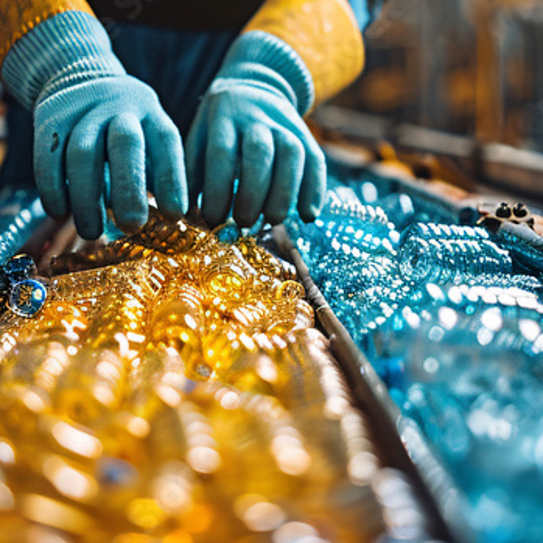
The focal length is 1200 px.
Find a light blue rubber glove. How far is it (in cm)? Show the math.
Pixel: (94, 128)
Edge pixels: (39, 24), (143, 223)
Span in the image = √((143 − 39)² + (223 − 24)²) = 225 px
Actual span ≈ 18.0 cm
Distance from the camera = focal length × actual span ÷ span in the image = 1200 × 18.0 ÷ 225 = 96.0 cm
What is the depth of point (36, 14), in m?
1.07
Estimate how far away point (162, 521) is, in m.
0.56
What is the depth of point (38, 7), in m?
1.07
